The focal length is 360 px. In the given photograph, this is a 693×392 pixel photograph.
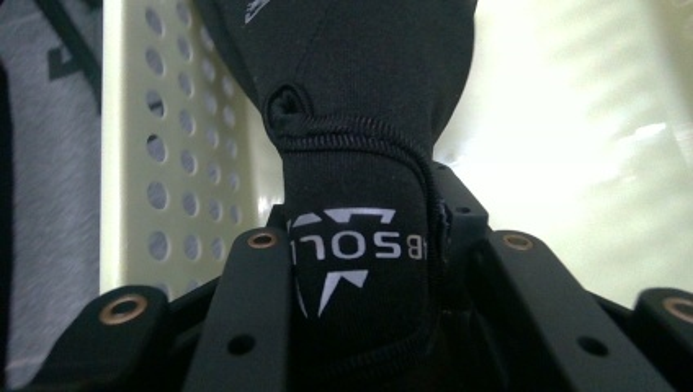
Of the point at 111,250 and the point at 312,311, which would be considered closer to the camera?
the point at 312,311

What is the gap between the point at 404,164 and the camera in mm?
78

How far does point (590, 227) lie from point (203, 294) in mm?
148

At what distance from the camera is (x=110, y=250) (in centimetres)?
9.4

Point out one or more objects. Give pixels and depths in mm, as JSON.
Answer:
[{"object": "black glove", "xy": [360, 188], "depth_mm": 73}]

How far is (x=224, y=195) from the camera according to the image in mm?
147

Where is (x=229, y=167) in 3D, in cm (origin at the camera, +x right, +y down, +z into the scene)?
(-5.0, -1.2, 15.4)

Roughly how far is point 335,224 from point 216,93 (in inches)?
4.33

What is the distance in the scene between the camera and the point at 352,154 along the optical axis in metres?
0.074

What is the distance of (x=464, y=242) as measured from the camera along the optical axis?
81 millimetres

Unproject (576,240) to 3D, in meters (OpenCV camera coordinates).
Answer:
(0.094, 0.019, 0.143)

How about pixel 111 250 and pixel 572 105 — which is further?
pixel 572 105

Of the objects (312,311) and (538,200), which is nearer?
(312,311)

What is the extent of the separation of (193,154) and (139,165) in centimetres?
2.8

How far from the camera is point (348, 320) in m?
0.070

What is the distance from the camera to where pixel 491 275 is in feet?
0.238

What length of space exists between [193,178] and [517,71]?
14.6cm

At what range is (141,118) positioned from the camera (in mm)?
110
